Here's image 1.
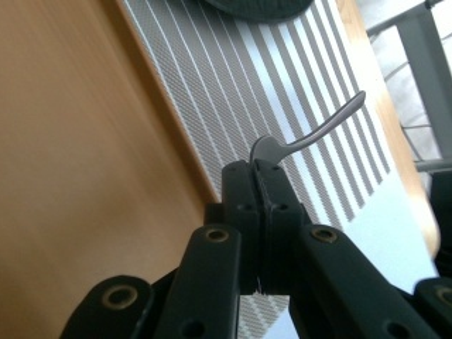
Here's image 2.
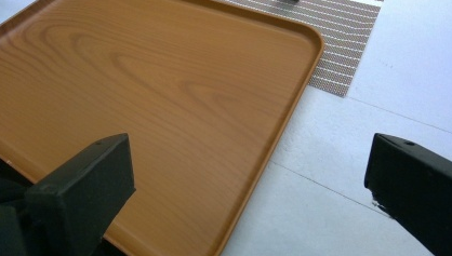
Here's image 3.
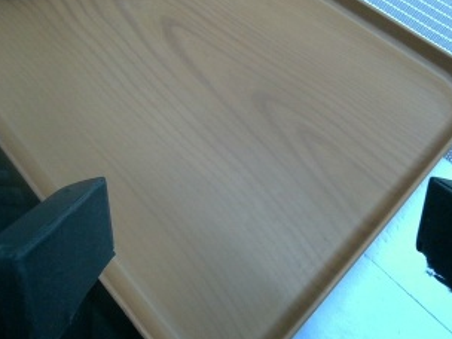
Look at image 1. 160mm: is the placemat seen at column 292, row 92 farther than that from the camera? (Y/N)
Y

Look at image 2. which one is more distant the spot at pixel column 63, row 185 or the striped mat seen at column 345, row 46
The striped mat seen at column 345, row 46.

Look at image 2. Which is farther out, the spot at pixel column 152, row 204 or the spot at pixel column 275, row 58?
The farther one is the spot at pixel column 275, row 58.

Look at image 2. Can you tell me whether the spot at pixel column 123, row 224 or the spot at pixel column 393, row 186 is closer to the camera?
The spot at pixel column 393, row 186, it seems.

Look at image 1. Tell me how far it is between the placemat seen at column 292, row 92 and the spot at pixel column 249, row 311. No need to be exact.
Approximately 157mm.

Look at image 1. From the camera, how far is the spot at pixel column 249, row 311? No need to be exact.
Roughly 185mm from the viewpoint.

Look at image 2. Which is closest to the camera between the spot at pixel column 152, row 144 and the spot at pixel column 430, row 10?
The spot at pixel column 152, row 144 is closer to the camera.

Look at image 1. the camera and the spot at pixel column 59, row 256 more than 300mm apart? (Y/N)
N

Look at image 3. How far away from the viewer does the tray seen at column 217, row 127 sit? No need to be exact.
Roughly 208mm.

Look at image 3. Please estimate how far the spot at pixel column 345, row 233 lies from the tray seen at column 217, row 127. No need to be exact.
It's about 100mm.

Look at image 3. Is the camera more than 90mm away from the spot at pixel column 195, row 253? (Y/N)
Y

